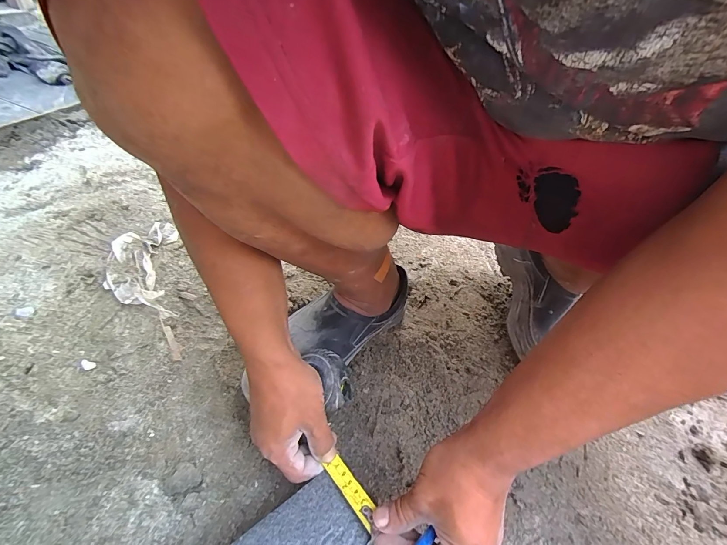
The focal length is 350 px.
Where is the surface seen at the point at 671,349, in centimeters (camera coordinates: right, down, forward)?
(16.8, 4.2, 19.0)

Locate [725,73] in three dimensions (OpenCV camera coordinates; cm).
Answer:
(14.3, -7.9, 13.8)

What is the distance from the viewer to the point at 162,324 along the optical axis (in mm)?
482

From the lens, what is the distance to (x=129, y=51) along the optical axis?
0.121 meters

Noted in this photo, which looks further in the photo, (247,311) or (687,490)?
(687,490)

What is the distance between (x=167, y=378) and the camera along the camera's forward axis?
0.441 meters

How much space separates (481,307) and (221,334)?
1.387 ft

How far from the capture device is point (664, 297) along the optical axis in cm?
19.3

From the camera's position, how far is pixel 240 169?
17.7cm

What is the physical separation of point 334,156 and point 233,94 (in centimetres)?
5.3

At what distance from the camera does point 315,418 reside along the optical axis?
12.87 inches

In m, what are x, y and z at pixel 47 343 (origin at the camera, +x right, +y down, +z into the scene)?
(-0.407, 0.091, 0.447)

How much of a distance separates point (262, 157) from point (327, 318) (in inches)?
11.94

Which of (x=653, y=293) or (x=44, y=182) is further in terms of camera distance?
(x=44, y=182)

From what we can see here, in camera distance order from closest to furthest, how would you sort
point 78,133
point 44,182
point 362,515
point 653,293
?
1. point 653,293
2. point 362,515
3. point 44,182
4. point 78,133

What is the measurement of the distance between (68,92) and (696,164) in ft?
3.935

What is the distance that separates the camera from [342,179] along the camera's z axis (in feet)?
0.612

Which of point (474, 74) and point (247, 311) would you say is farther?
point (247, 311)

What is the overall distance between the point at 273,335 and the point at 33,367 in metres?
0.344

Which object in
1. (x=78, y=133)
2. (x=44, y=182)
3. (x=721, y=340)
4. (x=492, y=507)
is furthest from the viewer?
(x=78, y=133)

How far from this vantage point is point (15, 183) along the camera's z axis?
2.224 ft

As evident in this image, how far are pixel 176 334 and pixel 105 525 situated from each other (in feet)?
0.699

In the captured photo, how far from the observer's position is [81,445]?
37.3 cm
